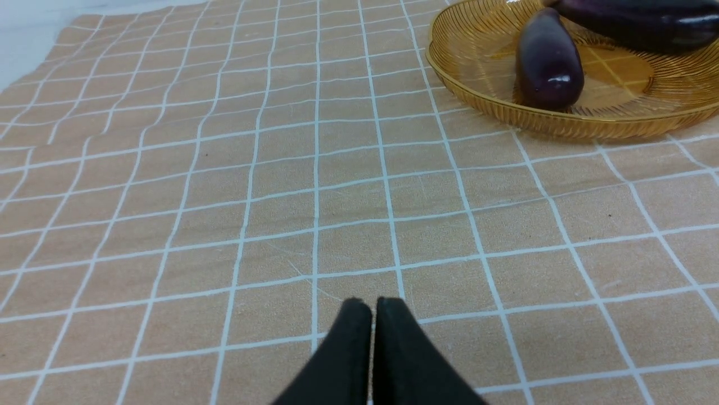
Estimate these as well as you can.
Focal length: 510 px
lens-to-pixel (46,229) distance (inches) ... 14.0
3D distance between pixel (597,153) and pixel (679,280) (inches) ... 4.3
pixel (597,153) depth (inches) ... 13.2
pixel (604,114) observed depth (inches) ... 14.2
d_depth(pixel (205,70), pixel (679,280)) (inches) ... 10.1
